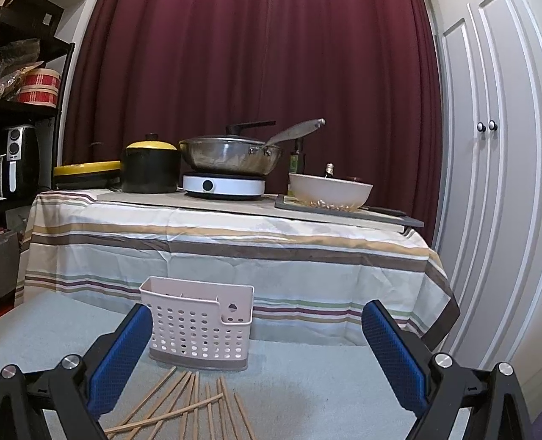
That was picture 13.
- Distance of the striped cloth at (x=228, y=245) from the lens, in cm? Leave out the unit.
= 57.1
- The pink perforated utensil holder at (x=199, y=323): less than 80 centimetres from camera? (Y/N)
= Y
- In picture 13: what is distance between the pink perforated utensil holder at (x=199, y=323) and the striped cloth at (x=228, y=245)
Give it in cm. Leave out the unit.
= 22.2
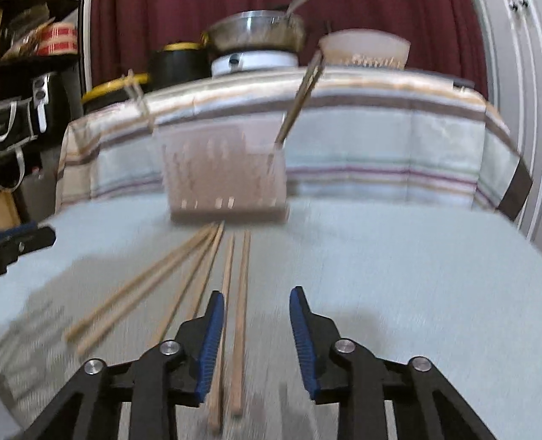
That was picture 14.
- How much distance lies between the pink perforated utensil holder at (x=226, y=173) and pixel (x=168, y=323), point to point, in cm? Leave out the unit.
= 21.2
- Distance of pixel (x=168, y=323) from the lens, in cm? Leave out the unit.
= 19.7
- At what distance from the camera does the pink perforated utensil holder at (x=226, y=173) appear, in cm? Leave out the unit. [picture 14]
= 34.2
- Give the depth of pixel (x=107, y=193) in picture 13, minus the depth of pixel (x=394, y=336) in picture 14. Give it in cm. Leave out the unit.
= 56.0
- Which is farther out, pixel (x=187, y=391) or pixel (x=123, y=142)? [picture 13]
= pixel (x=123, y=142)
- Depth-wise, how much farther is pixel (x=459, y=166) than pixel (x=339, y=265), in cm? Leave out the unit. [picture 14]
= 14.1
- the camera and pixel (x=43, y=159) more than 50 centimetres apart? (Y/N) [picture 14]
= Y
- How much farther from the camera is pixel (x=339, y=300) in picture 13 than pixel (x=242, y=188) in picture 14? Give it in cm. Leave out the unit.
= 22.5
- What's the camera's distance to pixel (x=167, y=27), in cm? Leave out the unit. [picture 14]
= 88.5
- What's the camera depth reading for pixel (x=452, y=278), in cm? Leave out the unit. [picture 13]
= 84.3
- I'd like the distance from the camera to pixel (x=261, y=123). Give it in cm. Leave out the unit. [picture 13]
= 76.5
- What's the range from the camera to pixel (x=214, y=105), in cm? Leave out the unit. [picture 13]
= 104.5
